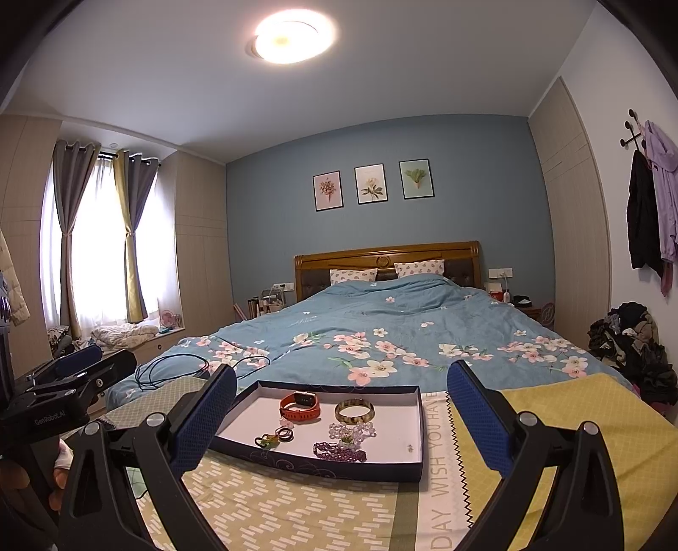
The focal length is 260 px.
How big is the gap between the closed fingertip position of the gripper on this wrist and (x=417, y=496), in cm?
20.2

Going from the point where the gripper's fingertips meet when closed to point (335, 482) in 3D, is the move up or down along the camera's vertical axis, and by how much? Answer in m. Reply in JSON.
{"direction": "down", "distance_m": 0.176}

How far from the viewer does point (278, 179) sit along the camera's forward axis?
8.892 ft

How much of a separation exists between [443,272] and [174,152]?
119.76 inches

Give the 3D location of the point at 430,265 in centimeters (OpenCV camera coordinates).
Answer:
(76.5, -23.9, 211.9)

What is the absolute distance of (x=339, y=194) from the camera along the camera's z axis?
2.526 meters

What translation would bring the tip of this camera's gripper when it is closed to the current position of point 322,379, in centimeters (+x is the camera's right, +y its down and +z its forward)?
(-4.8, 18.7, 52.1)

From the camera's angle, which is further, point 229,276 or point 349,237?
point 229,276

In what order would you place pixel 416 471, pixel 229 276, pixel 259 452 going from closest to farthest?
pixel 416 471 → pixel 259 452 → pixel 229 276

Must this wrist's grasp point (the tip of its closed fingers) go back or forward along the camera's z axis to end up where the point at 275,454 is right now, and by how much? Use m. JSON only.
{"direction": "forward", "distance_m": 0.127}

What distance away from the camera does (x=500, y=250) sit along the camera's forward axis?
2.118m

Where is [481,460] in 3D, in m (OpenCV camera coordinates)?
(0.166, 0.198, 0.228)

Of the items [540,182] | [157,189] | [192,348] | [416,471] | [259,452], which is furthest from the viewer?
[157,189]

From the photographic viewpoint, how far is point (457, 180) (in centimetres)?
215.8

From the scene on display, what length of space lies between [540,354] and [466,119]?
99.34 inches

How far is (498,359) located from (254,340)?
106.8 centimetres

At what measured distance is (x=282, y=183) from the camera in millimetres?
2697

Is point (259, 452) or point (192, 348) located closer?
point (259, 452)

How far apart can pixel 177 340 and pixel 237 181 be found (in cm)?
202.3

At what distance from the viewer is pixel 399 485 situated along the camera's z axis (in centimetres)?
22.2

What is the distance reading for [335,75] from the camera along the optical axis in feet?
4.953

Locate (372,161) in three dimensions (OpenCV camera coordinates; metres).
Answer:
(0.326, -1.337, 2.380)

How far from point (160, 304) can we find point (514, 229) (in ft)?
12.321

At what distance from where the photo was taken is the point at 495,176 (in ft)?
6.661

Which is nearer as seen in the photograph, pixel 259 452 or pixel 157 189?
pixel 259 452

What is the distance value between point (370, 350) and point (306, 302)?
1236mm

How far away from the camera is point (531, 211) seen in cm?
195.7
